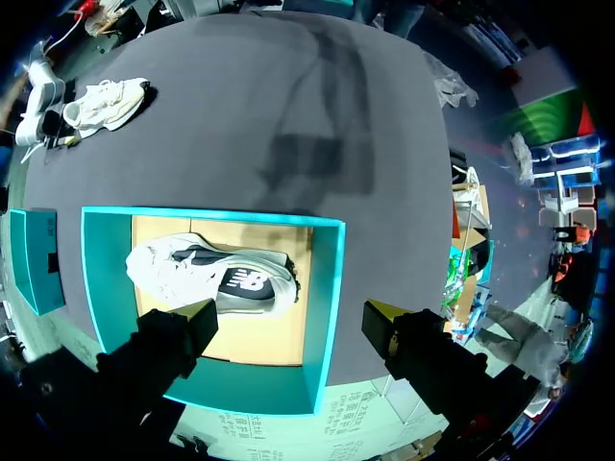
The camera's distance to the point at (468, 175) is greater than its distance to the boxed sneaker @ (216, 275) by 0.52 m.
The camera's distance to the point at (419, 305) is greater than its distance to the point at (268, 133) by 0.05 m.
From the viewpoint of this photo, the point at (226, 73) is 0.31 m away.
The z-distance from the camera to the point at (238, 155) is 0.33 m.
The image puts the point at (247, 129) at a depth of 0.33 m.
